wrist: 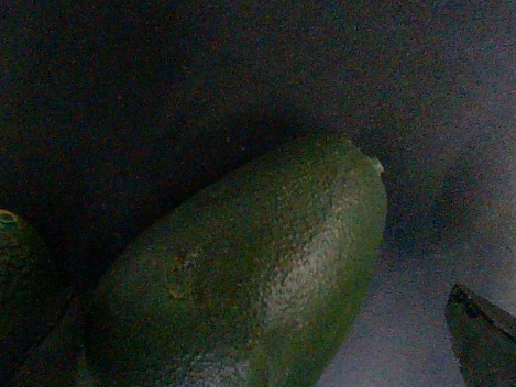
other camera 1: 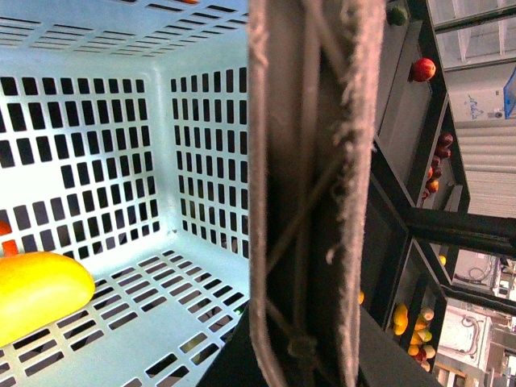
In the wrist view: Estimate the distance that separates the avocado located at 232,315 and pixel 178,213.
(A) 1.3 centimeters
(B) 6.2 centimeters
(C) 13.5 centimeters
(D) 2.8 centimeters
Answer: D
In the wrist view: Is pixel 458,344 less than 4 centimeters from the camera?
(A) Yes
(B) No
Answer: B
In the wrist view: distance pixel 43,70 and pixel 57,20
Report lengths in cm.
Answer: 1.6 centimeters
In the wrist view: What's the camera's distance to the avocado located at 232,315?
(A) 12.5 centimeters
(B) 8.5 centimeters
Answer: B
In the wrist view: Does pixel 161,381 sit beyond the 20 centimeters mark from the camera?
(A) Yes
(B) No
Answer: B
